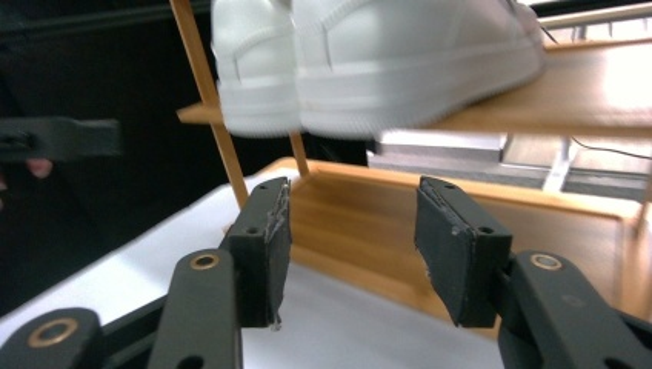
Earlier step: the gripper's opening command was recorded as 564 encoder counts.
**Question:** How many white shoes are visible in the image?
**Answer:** Two shoes

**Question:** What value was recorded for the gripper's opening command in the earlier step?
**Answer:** 564 encoder counts

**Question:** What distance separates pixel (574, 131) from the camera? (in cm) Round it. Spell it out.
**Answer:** Eighteen centimetres

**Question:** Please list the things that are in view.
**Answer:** In view are a pair of white shoes, a wooden rack, a white surface, a dark backdrop and black gripper fingers.

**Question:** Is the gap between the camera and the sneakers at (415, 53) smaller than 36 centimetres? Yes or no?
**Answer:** Yes

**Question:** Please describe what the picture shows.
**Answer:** The picture shows a black two-fingered gripper facing a wooden rack on a white surface, with white shoes resting on the upper shelf.

